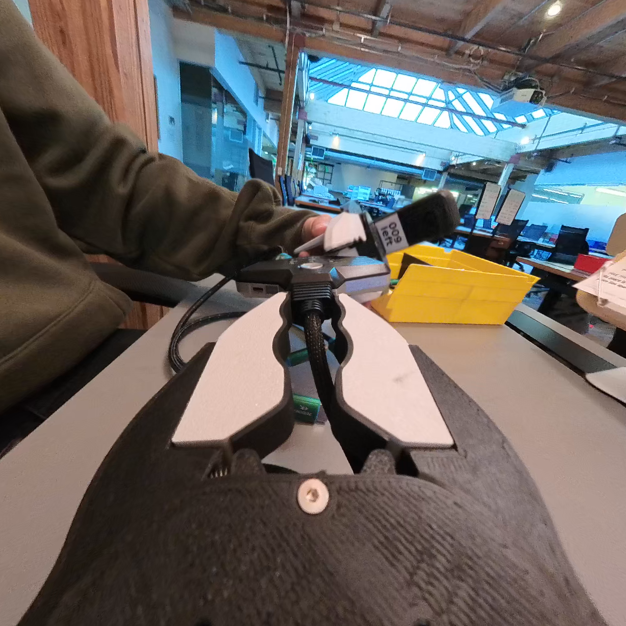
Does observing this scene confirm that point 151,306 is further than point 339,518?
Yes

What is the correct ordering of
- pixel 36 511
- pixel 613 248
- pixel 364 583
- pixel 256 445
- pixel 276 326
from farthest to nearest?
pixel 613 248 > pixel 36 511 > pixel 276 326 > pixel 256 445 > pixel 364 583

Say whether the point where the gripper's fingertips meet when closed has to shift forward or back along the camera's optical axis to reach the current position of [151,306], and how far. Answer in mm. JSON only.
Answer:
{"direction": "forward", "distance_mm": 743}

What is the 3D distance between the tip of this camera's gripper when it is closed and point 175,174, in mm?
284

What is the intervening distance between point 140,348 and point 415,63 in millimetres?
6104

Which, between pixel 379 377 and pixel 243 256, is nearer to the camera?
pixel 379 377

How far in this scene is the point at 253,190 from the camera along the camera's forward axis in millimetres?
308

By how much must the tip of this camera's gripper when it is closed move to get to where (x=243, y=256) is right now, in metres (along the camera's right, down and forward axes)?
(-0.089, -0.064, 0.192)

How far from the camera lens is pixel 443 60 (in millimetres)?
4201

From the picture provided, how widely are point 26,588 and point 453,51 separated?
242.58 inches

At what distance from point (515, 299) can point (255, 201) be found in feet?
1.576

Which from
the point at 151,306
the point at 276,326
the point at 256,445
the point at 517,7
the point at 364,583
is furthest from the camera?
the point at 517,7

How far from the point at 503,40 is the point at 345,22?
2438 mm

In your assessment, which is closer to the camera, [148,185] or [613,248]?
[148,185]

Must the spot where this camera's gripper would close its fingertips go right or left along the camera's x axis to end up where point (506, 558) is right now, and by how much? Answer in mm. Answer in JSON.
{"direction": "right", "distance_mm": 31}

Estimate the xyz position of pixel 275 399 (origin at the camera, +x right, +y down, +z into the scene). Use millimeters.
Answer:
(-11, 24, 74)

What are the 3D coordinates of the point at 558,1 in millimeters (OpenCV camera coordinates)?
(2862, -3633, 3059)

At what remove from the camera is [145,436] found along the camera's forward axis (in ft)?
0.210

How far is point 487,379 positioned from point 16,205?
51.4 centimetres

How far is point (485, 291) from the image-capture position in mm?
447

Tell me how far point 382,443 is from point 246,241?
11.71 inches

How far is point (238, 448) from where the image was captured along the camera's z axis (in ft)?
0.209

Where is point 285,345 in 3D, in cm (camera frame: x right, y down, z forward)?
(-1.1, 1.3, 10.6)

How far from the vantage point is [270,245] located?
1.059 feet

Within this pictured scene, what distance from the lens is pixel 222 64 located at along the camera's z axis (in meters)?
4.501

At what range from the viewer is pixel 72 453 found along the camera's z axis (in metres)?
0.164

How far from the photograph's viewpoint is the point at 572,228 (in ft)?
11.272
